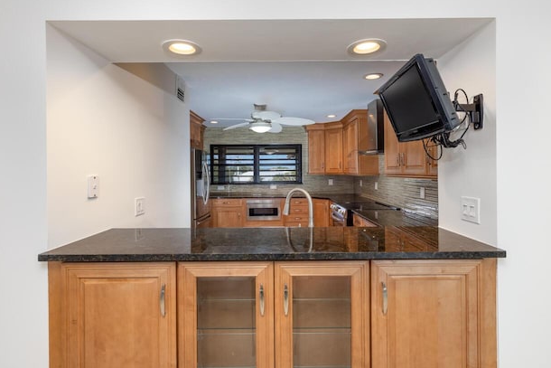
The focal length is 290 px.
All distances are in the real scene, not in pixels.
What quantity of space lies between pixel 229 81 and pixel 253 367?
2605mm

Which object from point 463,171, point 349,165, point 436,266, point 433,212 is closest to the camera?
point 436,266

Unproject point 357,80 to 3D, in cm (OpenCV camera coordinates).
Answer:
(87, -109, 307)

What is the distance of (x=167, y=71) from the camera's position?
256cm

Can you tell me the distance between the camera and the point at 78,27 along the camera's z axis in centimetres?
128

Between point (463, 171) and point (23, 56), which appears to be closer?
point (23, 56)

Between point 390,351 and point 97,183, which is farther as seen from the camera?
point 97,183

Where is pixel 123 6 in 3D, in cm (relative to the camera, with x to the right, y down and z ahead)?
(-65, -76, 122)

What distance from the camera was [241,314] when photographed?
1.31m

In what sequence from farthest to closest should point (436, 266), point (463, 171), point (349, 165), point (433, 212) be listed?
point (349, 165) → point (433, 212) → point (463, 171) → point (436, 266)

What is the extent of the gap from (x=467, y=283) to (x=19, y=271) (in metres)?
1.95

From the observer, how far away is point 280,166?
5.90m

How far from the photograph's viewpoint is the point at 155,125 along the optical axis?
229 cm

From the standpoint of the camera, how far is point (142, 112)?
2061 millimetres

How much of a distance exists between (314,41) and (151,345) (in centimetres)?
157

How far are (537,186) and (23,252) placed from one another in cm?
227

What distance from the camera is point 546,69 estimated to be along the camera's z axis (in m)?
1.27

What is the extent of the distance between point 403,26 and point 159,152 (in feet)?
6.27

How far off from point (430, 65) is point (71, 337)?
6.32 feet

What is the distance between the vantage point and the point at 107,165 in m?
1.65

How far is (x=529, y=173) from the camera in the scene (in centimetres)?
127

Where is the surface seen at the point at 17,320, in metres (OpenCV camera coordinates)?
(-1.14, 0.60, 1.25)

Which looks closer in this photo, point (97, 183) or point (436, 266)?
point (436, 266)
